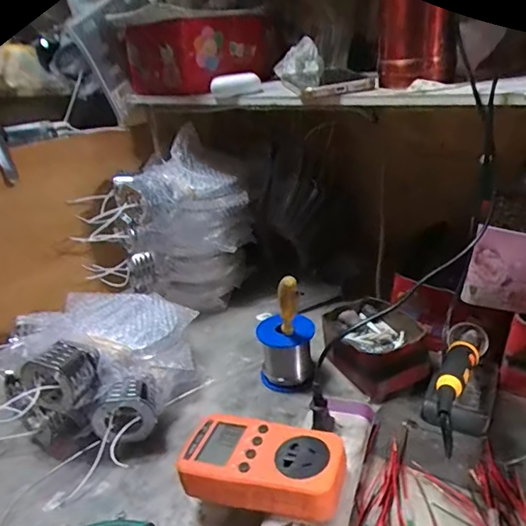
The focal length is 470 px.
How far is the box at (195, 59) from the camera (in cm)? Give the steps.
Endpoints: (126, 59), (284, 46)
Physical size ~ 23.8 cm
Size in the image = sqrt((284 - 126)**2 + (59 - 46)**2) = 159 px
Depth = focal length * physical size / size in the image = 470 * 23.8 / 159 = 70.4 cm
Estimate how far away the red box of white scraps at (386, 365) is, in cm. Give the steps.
Endpoints: (326, 358), (430, 358)
Physical size ~ 12.0 cm
Size in the image = 430 - 326 = 104 px
Depth = focal length * physical size / size in the image = 470 * 12.0 / 104 = 54.2 cm
